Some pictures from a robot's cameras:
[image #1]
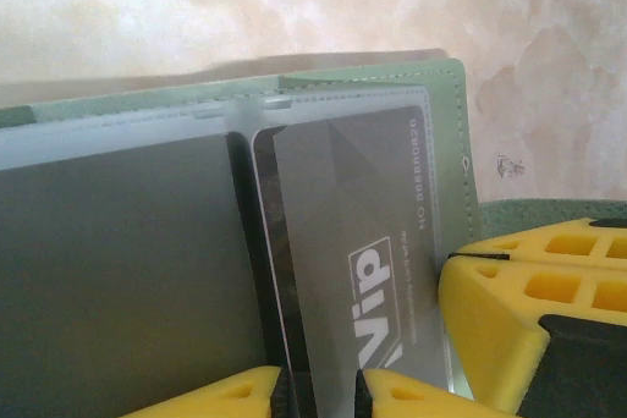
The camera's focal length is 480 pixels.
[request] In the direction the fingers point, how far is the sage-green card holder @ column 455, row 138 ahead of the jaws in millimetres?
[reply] About 57 mm
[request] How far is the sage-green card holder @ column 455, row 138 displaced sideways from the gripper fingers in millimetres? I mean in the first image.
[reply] Right: 36 mm
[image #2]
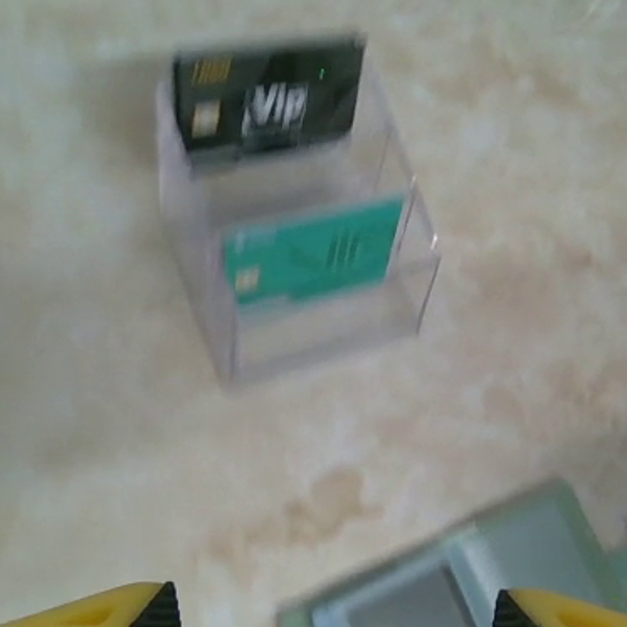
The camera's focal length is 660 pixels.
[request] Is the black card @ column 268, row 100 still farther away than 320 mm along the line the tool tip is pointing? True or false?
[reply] False
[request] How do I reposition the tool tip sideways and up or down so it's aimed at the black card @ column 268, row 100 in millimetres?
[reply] Left: 31 mm and up: 54 mm
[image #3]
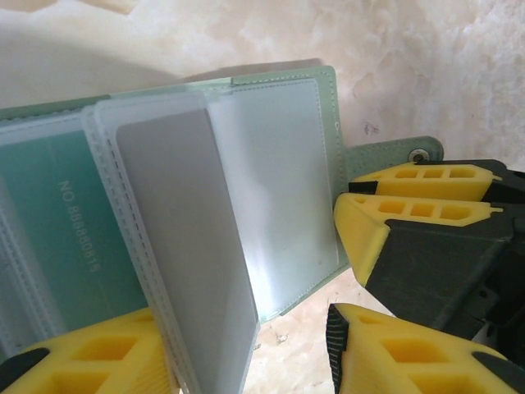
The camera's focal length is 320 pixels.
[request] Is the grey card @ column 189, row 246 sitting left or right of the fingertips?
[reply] Left
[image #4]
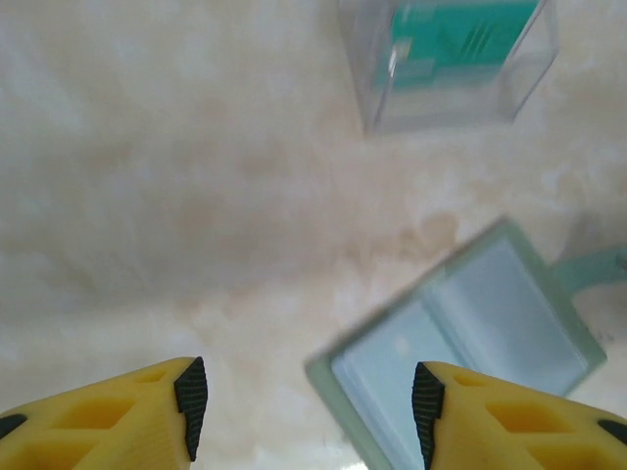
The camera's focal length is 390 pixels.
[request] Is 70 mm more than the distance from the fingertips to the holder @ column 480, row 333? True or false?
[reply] False
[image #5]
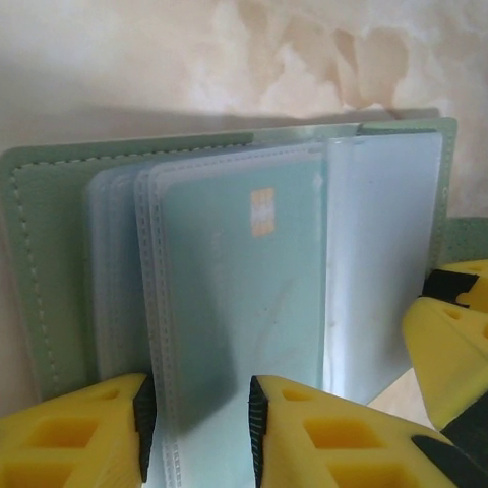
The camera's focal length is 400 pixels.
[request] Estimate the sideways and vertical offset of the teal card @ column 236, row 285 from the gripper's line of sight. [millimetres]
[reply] Right: 8 mm and up: 23 mm
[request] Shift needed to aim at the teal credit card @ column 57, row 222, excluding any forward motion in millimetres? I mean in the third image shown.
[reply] Left: 56 mm and up: 27 mm
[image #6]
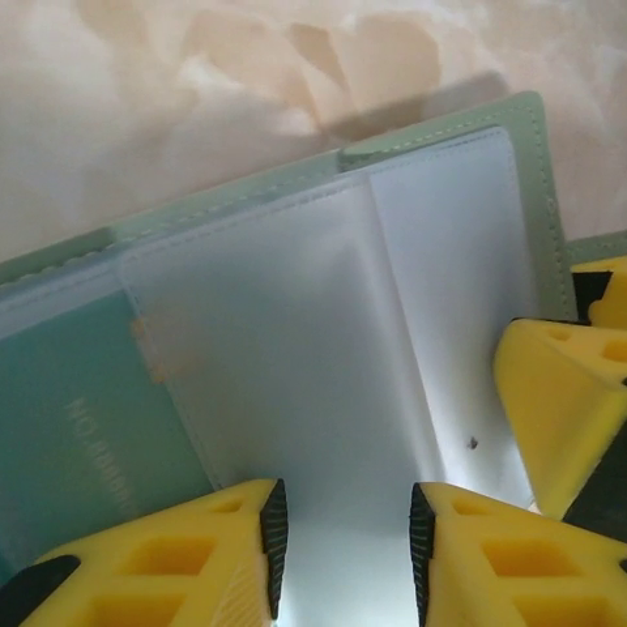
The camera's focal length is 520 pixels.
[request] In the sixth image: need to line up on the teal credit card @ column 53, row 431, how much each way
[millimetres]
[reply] Left: 44 mm and up: 24 mm
